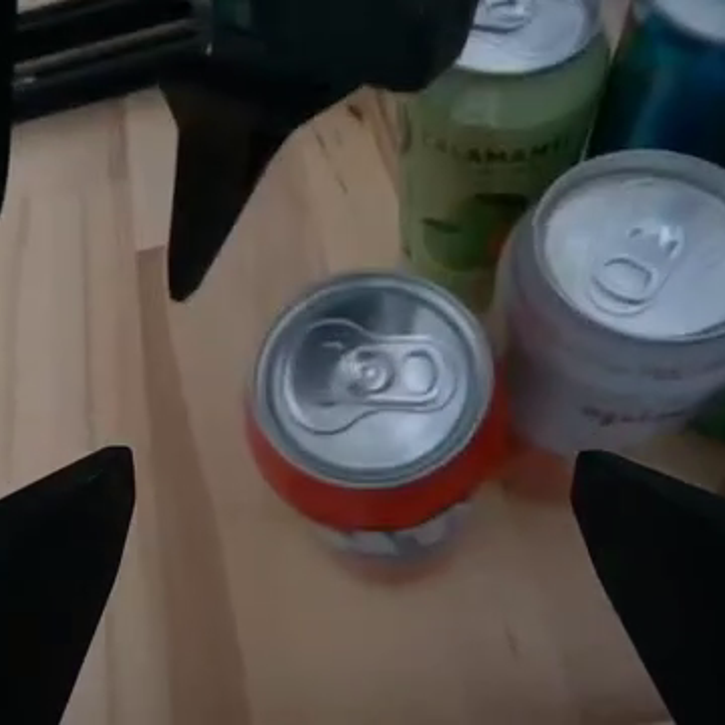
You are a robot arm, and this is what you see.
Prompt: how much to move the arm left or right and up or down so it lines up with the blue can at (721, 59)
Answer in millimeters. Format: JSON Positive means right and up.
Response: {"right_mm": 98, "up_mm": 73}

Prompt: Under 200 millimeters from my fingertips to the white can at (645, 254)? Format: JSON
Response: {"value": true}

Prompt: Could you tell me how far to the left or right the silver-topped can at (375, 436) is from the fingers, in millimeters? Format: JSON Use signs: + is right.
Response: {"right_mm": 6}

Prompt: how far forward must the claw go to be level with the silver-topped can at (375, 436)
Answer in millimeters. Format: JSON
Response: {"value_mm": 38}

